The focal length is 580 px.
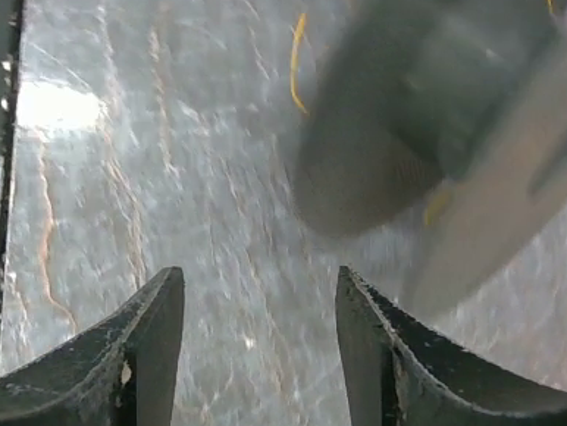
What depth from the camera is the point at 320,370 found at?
32.7cm

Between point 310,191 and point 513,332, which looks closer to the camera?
point 310,191

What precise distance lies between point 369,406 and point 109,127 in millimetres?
223

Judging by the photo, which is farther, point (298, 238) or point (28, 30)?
point (298, 238)

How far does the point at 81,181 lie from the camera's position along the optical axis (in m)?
0.28

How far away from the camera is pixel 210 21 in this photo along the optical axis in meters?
0.31

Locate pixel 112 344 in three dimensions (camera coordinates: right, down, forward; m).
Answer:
(-0.029, 0.022, 0.095)

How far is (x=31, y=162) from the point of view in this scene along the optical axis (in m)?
0.27

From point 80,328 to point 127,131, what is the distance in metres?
0.10

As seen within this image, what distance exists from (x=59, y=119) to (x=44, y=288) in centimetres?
8.2

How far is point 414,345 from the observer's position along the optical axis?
0.10 metres

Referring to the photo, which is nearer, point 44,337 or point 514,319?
point 44,337

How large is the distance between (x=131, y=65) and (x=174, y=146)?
47mm

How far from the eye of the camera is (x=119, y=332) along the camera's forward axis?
0.10m

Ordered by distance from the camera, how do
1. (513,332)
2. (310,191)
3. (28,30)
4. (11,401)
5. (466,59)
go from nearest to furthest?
1. (11,401)
2. (466,59)
3. (310,191)
4. (28,30)
5. (513,332)

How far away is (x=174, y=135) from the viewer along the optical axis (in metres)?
0.30

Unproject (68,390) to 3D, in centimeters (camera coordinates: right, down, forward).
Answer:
(-2.9, 2.4, 7.6)

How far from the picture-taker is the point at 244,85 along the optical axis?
319 millimetres

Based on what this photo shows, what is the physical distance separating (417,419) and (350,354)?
53mm

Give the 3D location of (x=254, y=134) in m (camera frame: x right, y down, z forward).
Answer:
(-0.016, -0.044, 0.319)

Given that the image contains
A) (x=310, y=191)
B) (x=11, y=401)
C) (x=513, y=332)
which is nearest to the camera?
(x=11, y=401)

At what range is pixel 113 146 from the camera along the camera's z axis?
11.32 inches

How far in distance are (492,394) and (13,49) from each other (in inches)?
10.70
